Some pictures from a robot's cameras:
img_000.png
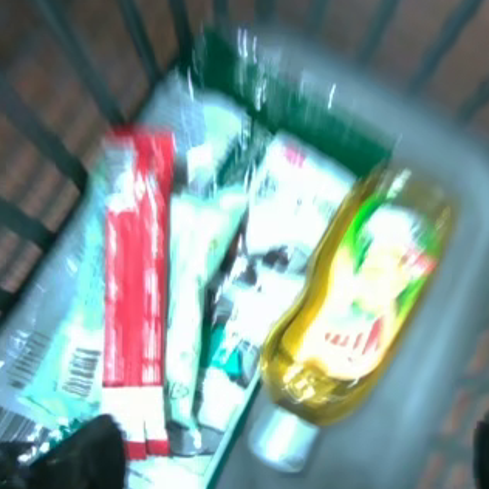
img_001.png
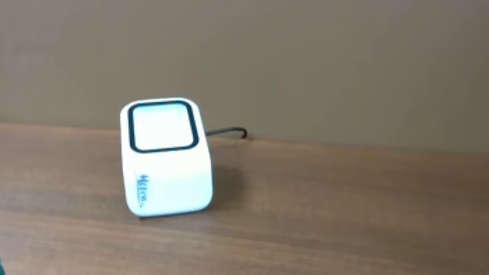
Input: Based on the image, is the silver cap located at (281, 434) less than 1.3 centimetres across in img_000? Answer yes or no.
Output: No.
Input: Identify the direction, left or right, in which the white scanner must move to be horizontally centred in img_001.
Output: right
